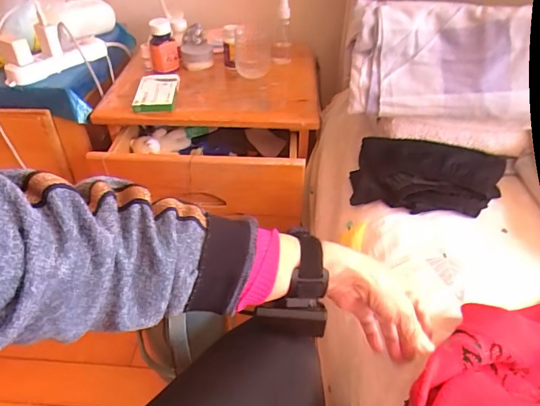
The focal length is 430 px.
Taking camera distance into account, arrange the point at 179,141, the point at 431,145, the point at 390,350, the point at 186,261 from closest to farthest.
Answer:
the point at 186,261 < the point at 390,350 < the point at 431,145 < the point at 179,141

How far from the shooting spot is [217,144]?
0.92 metres

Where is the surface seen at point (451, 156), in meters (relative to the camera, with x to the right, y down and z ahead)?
(0.289, -0.074, 0.684)

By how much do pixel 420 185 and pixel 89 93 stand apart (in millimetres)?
633

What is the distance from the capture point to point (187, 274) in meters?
0.32

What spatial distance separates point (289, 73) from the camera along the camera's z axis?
0.88 metres

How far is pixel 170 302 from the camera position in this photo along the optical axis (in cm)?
32.8

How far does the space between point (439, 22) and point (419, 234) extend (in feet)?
1.01

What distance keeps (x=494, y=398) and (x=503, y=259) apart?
9.82 inches

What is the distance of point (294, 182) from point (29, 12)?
56.7 centimetres

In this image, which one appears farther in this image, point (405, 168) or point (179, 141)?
point (179, 141)

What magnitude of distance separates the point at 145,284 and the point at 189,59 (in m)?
0.68

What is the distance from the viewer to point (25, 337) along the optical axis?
0.28m

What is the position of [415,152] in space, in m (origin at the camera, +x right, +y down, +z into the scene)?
(0.231, -0.080, 0.678)

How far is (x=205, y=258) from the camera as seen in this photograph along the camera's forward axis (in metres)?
0.33

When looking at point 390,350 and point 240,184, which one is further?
point 240,184

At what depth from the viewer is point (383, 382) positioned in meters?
0.46

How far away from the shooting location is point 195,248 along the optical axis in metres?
0.33

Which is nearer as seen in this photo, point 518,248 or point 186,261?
point 186,261

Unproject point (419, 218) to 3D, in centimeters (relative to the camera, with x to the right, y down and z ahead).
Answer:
(22.3, 2.3, 63.8)

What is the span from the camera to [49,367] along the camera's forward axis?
0.89 metres

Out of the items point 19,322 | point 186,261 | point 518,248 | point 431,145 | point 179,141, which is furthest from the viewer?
point 179,141

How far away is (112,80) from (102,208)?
69.6 cm
